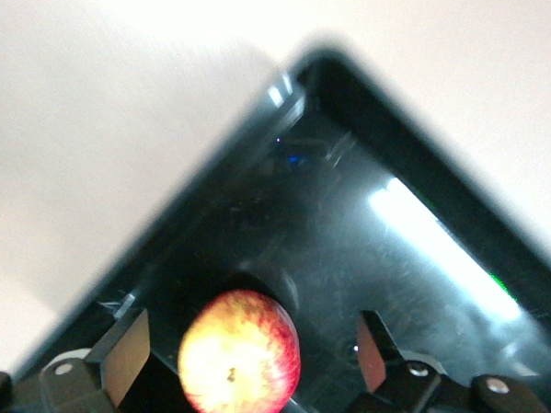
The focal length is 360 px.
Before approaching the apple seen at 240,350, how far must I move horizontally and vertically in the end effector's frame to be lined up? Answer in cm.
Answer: 0.9 cm to the left and 2.6 cm down
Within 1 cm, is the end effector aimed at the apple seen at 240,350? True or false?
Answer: False
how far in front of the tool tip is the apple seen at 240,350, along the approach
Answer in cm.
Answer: 3.1 cm
